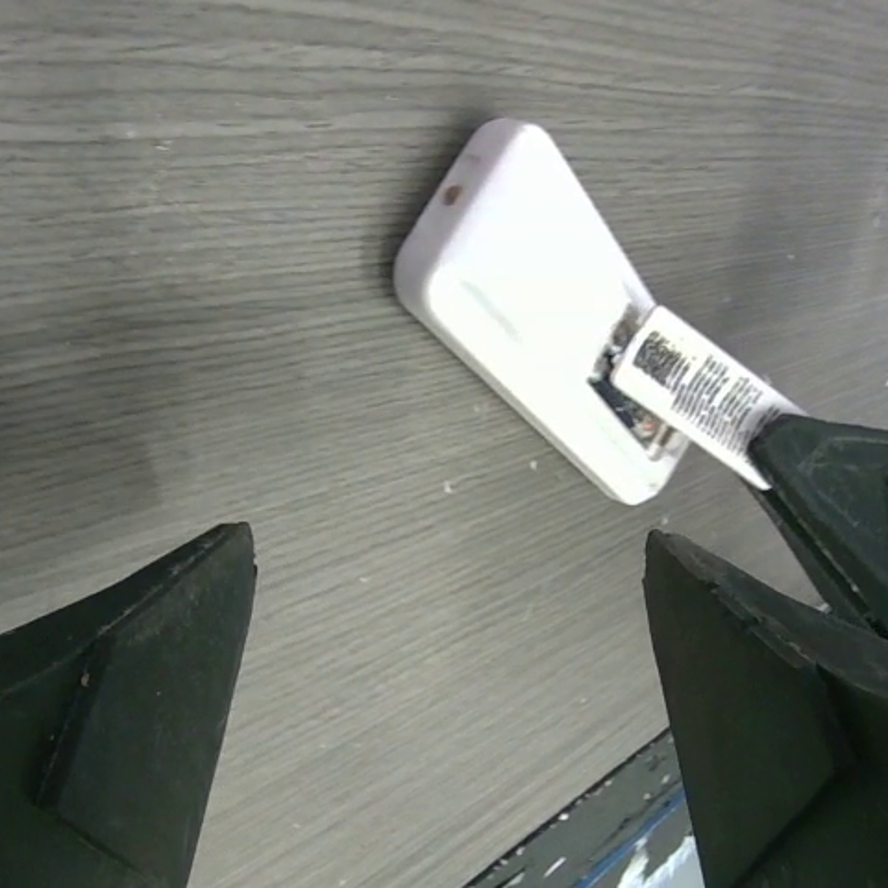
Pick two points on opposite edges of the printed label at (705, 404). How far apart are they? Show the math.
Physical size ≈ 2.3 cm
Edge pixels: (685, 433), (737, 360)
Size in the image = √((737 - 685)² + (433 - 360)²) = 90 px
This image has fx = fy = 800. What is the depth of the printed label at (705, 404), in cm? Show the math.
Distance from the camera = focal length × physical size / size in the image = 800 × 2.3 / 90 = 20.4 cm
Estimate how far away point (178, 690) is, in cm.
11.0
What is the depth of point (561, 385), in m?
0.20
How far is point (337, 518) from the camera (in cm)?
19.1
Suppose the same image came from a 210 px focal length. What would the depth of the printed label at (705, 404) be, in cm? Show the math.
Distance from the camera = focal length × physical size / size in the image = 210 × 2.3 / 90 = 5.4 cm
